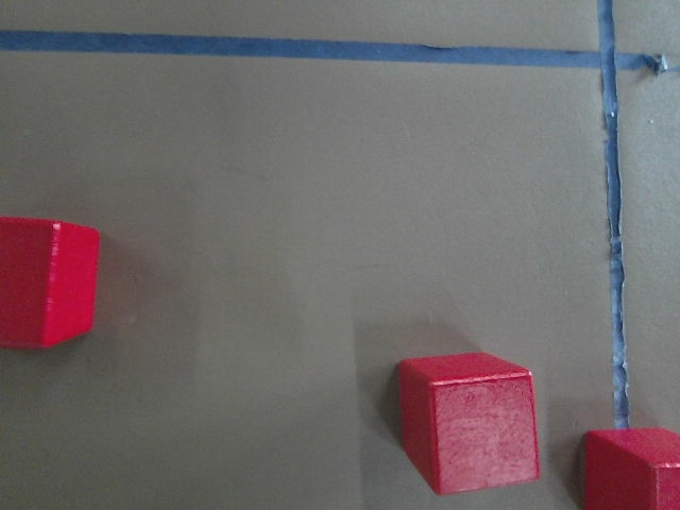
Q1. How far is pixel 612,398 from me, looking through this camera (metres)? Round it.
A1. It's roughly 0.28 m from the lens.

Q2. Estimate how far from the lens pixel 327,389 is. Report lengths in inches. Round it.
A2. Looks like 10 in.

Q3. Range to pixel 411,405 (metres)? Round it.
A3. Depth: 0.24 m.

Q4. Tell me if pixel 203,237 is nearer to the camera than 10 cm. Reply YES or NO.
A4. NO

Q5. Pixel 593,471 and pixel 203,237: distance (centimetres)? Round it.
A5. Around 24 cm.

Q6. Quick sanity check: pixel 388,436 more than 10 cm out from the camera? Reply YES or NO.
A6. YES

